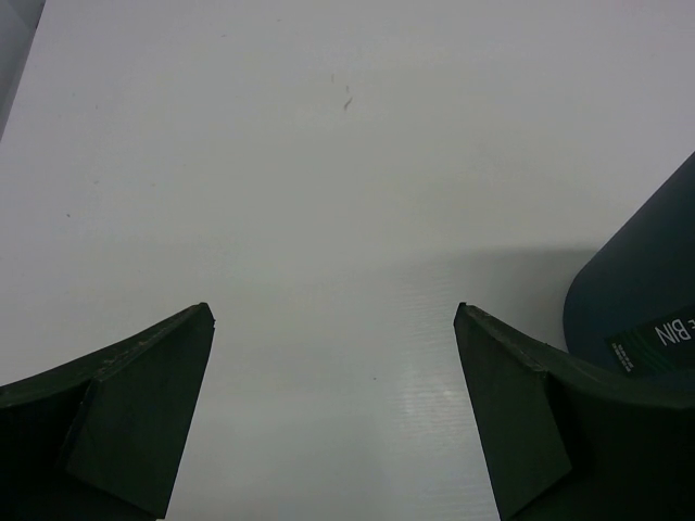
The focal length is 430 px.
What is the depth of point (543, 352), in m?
0.10
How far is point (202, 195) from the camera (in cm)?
38.7
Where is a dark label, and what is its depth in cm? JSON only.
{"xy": [657, 346], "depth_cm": 20.4}
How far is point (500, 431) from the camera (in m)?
0.11
